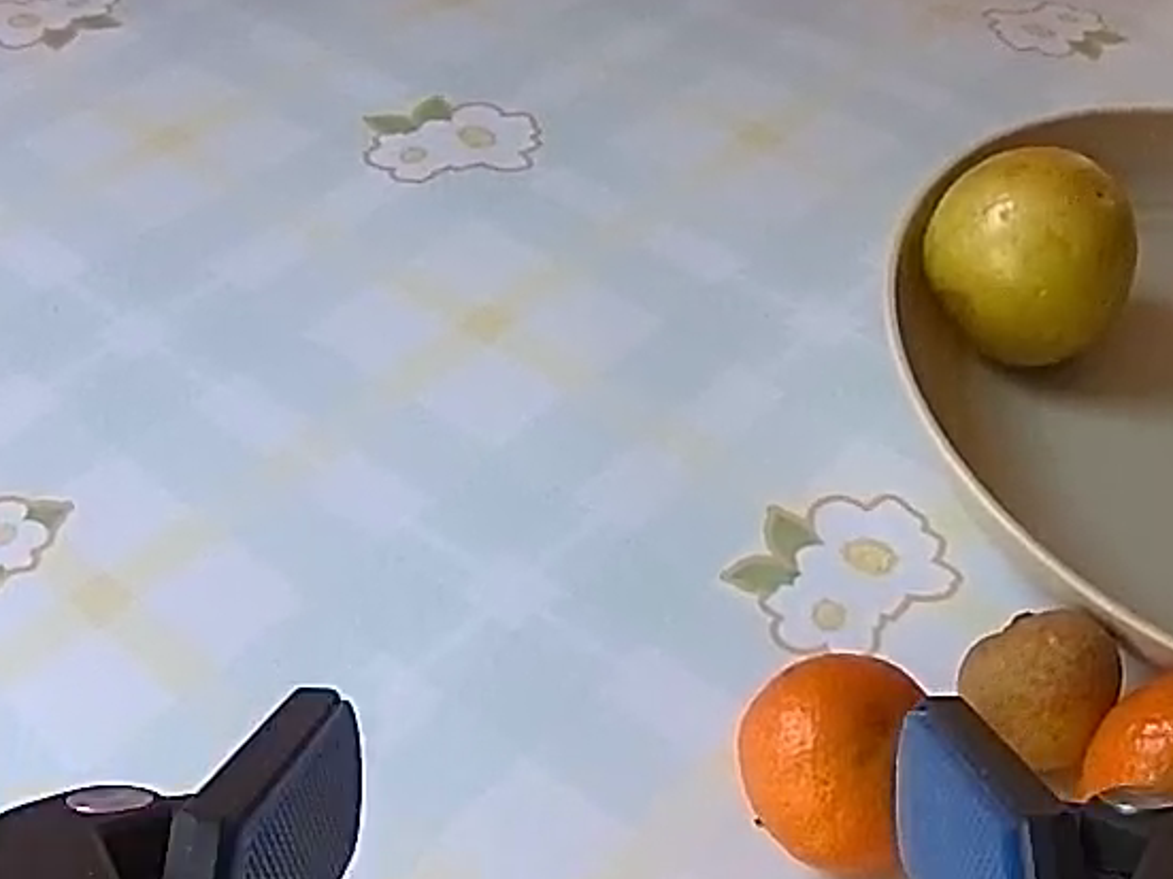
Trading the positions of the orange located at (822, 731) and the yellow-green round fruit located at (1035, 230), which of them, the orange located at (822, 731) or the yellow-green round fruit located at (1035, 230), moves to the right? the orange
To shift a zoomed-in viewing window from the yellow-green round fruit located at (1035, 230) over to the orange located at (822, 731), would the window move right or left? left
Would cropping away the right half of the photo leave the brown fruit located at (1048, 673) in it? no
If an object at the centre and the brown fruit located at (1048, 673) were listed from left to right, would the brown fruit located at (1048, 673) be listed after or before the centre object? after
